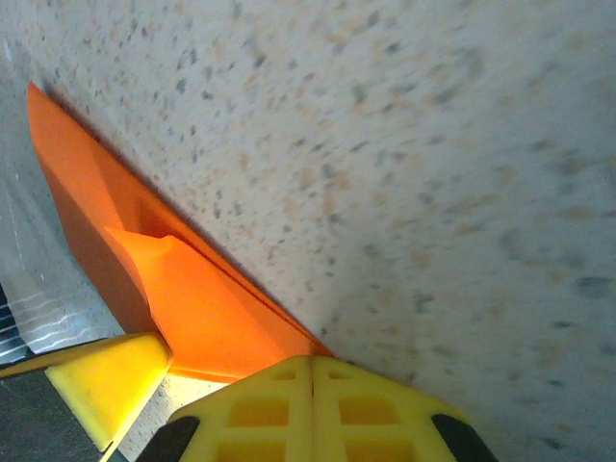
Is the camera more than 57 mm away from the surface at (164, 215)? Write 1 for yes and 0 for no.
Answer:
1
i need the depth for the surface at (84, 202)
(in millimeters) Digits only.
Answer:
171
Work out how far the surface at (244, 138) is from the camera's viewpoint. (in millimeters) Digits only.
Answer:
88
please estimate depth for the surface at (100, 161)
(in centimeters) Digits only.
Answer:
14.6
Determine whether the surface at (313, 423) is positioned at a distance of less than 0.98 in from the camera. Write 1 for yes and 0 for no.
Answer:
0
